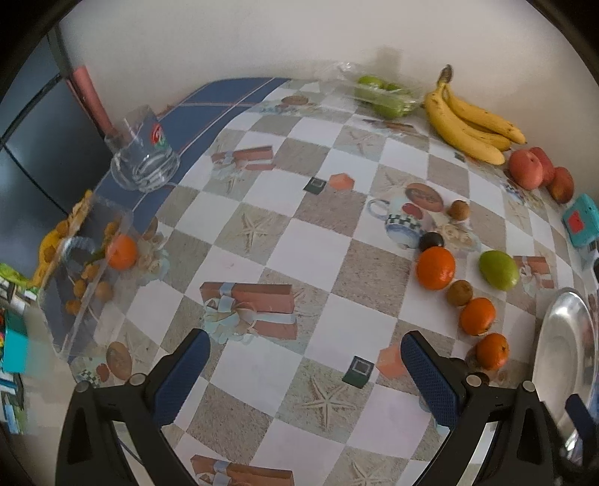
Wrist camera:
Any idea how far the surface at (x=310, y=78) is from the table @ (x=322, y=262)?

roughly 0.460 meters

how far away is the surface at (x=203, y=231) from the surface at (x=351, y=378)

roughly 0.216 meters

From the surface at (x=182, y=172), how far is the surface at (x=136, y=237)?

roughly 0.119 meters

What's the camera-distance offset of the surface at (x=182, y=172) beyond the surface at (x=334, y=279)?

roughly 0.081 meters

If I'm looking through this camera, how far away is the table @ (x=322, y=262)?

roughly 0.219 meters

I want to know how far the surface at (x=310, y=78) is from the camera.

roughly 0.402 meters

